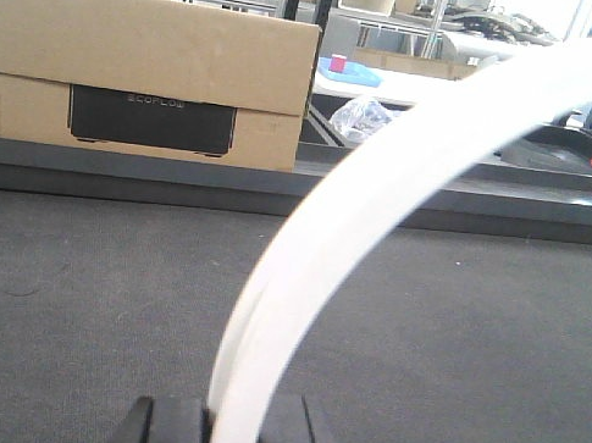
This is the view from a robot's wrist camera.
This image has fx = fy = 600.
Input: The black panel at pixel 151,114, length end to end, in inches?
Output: 9.5 inches
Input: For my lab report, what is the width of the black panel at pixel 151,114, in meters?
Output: 0.074 meters
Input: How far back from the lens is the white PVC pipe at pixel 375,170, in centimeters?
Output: 8.5 centimeters
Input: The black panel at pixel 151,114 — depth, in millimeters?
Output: 884 millimeters
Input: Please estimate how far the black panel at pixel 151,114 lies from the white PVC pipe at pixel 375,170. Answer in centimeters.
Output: 83.3 centimeters
